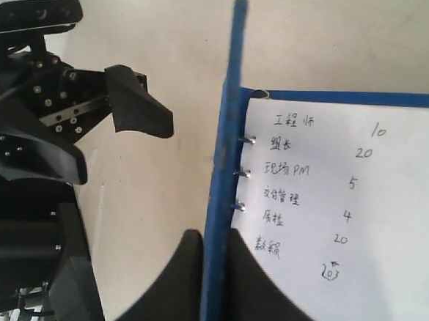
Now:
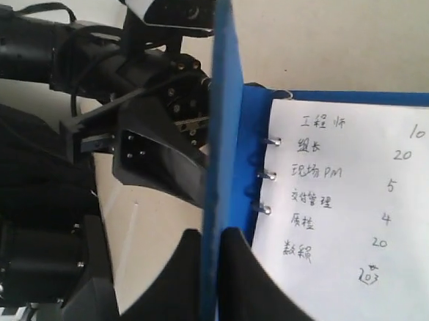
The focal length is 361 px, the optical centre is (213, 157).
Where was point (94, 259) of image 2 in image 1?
[70, 240]
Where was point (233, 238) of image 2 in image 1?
on the gripper
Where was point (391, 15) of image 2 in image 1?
out of view
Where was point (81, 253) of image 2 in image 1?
[57, 237]
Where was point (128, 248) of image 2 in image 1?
[100, 226]
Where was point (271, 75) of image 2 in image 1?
[196, 47]
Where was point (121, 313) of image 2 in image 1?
[99, 285]
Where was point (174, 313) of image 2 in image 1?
on the gripper
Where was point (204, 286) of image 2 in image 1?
on the gripper
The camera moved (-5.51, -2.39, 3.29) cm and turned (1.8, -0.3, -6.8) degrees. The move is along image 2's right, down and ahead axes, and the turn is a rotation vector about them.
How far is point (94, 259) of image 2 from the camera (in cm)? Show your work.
Match in image 1: (70, 240)
Lens distortion: small
Without the rotation = (70, 240) rotated by (-1.8, 0.3, 6.8) degrees = (62, 234)
Shift in x = 62 - 94 = -32 px
Pixels from centre = 62 - 213 = -151 px
Depth = (focal length * move right - pixels from centre * move ahead) / shift = (361 * (-5.51) - (-151) * 3.29) / (-32) = (-1989.11 - (-496.79)) / (-32) = -1492.32 / (-32) = 46.6 cm
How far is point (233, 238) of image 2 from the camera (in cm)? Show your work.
Match in image 1: it moves with the camera, so can't triangulate
Depth: about 10.8 cm
